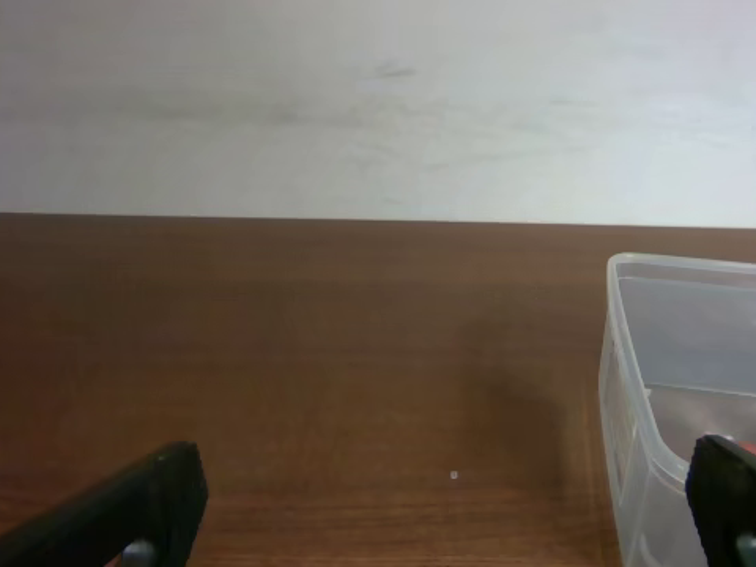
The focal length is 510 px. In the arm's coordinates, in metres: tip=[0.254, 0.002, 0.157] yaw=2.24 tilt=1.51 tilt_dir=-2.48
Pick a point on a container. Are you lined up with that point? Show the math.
Container: at (737, 337)
Going straight down, the gripper lands: below the image
Gap right in the image ≈ 0.200 m
Gap up in the image ≈ 0.216 m
Image right, in the arm's axes = (cos(yaw), sin(yaw)) = (cos(2.24), sin(2.24)) = (-0.620, 0.784)
Image up, in the arm's axes = (-sin(yaw), cos(yaw)) = (-0.784, -0.620)
Move = gap right × image right + gap up × image up = 0.200 × (-0.620, 0.784) + 0.216 × (-0.784, -0.620) = (-0.293, 0.023) m
Target = tip + move = (0.254, 0.002) + (-0.293, 0.023) = (-0.039, 0.025) m
Distance to move = √((-0.293)² + 0.023²) = 0.294 m
Lined up (within 0.02 m)? 0.294 ≥ 0.02, so no
